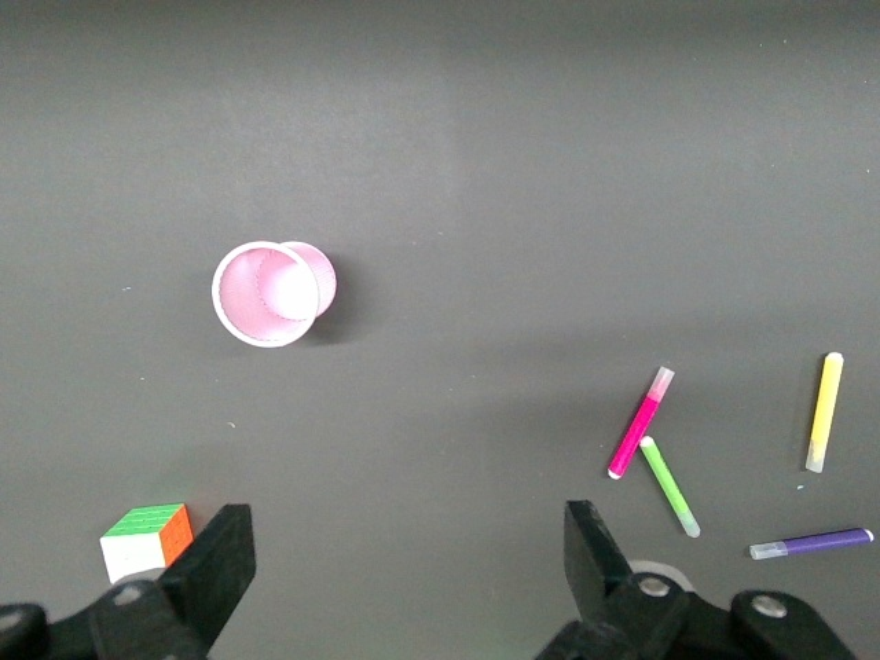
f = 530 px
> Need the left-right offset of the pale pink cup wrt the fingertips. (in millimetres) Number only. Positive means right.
-164
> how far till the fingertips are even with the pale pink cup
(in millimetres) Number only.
384
